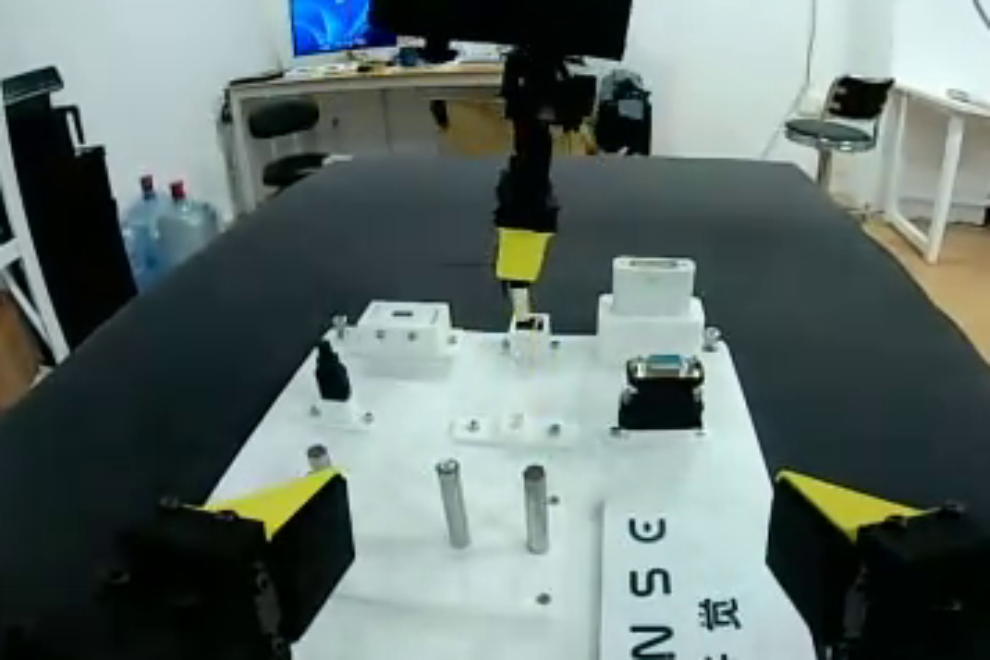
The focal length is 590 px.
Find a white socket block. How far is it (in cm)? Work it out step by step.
Location: (650, 284)
Opposite edges: (614, 288), (691, 288)
Span in pixels = 691 - 614 = 77 px
Actual span ≈ 4.3 cm
Distance = focal length × actual span / span in pixels = 590 × 4.3 / 77 = 32.9 cm
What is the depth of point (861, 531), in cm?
7.8
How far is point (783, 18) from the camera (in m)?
2.82
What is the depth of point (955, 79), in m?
2.44
